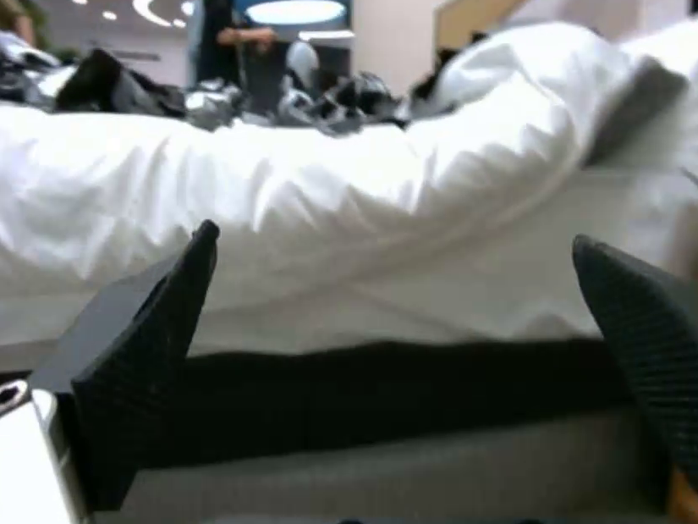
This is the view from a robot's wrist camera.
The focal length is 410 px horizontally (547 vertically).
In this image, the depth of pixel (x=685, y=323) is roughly 3.1 inches.
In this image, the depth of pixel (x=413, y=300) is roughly 23.2 inches.
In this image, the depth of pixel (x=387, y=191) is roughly 20.6 inches.
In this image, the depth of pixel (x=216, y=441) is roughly 23.0 inches.
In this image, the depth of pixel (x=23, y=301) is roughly 18.1 inches.
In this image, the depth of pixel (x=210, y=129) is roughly 22.5 inches.
